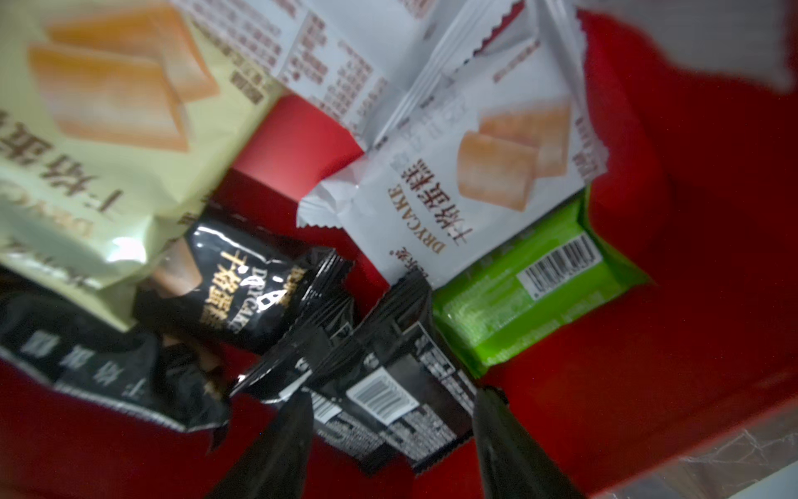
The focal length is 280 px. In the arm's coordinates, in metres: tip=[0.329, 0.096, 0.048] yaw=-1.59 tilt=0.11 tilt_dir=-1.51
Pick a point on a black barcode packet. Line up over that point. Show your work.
Black barcode packet: pixel (389, 410)
Where the gripper would land: (392, 394)
Gap right in the image ≈ -0.001 m
Gap up in the image ≈ -0.008 m
Image right, in the arm's axes = (cos(yaw), sin(yaw)) = (cos(-1.59), sin(-1.59)) = (-0.019, -1.000)
Image up, in the arm's axes = (-sin(yaw), cos(yaw)) = (1.000, -0.019)
Move = gap right · image right + gap up · image up = -0.001 · (-0.019, -1.000) + (-0.008) · (1.000, -0.019) = (-0.008, 0.001) m
New position = tip + move = (0.329, 0.096) + (-0.008, 0.001) = (0.321, 0.097) m
Length of the move = √((-0.008)² + 0.001²) = 0.008 m
Lined up to begin with (within 0.02 m)? 0.008 < 0.02, so yes
